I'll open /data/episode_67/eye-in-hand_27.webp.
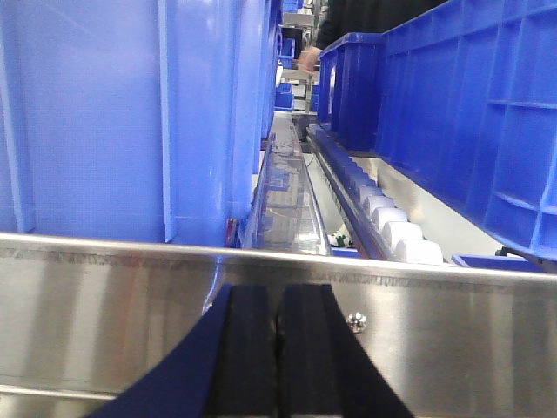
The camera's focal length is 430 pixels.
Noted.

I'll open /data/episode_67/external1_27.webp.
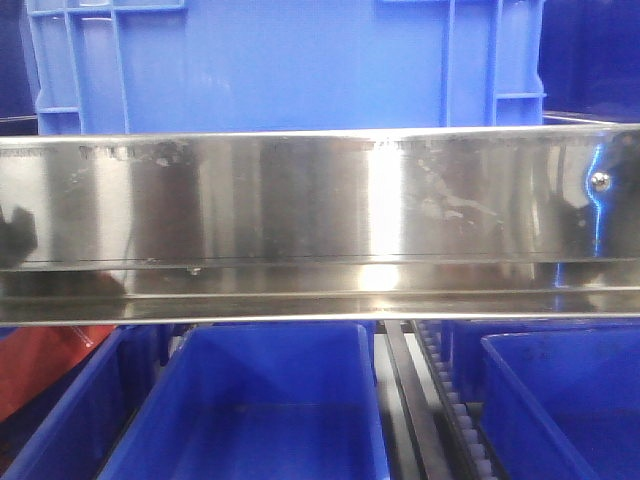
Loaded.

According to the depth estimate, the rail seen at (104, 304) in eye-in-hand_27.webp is 6.9 inches from the camera.
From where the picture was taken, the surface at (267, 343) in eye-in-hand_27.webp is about 3.3 inches away.
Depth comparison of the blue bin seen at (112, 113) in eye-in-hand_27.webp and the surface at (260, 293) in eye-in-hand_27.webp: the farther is the blue bin seen at (112, 113) in eye-in-hand_27.webp.
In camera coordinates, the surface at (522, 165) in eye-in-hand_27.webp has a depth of 9.8 inches.
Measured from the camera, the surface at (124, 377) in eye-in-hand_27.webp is 7.8 inches away.
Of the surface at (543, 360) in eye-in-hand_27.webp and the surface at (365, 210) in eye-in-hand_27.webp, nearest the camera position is the surface at (543, 360) in eye-in-hand_27.webp.
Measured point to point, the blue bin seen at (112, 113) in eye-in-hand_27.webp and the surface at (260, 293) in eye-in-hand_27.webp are 5.3 inches apart.
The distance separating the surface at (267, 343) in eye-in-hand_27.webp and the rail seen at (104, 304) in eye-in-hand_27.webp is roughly 4.5 inches.
